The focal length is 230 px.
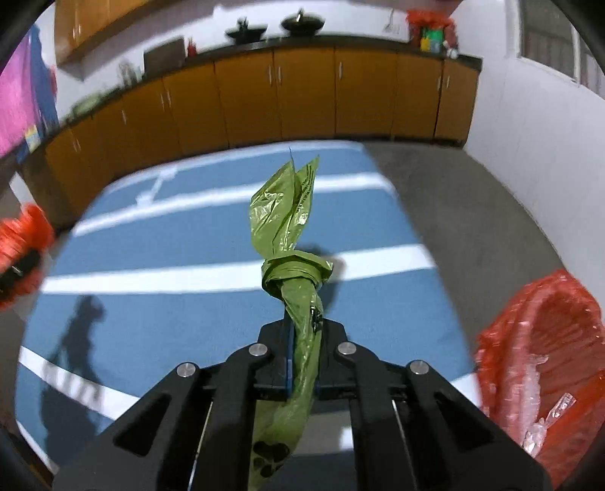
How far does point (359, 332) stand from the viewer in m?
0.150

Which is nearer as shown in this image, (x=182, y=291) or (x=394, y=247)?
(x=182, y=291)

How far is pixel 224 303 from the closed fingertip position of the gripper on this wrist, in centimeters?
7.6

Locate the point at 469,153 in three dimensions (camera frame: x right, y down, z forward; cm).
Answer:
(140.6, -77.7, 147.9)

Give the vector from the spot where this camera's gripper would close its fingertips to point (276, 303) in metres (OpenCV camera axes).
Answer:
(-0.021, 0.007, 0.042)

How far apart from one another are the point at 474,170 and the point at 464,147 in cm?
39.7

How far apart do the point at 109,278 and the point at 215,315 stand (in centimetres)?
15.6

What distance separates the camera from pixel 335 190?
10.61 inches

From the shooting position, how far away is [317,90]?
123.2 centimetres

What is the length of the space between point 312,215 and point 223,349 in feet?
0.510

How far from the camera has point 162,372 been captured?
12.9cm

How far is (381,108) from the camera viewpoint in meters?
1.328

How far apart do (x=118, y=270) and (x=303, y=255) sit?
22.3 centimetres

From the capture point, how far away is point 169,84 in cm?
105.6

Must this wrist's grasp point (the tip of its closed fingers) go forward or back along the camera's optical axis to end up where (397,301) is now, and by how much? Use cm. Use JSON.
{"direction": "forward", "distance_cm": 3.4}

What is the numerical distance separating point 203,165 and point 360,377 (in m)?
0.387

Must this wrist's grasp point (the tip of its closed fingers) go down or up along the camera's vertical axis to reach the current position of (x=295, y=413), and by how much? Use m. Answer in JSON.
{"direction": "down", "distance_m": 0.029}

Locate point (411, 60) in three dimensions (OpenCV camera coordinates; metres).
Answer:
(0.722, -1.224, 1.042)

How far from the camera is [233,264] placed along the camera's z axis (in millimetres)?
199

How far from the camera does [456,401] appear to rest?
0.151ft

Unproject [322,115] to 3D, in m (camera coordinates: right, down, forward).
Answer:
(0.134, -0.860, 1.368)

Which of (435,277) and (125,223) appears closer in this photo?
(435,277)

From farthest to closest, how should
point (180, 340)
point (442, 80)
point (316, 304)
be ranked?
point (442, 80), point (180, 340), point (316, 304)

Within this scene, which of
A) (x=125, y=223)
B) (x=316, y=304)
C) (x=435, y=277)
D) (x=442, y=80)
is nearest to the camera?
(x=316, y=304)

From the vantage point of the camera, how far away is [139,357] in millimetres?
135

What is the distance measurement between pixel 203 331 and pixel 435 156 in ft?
5.874
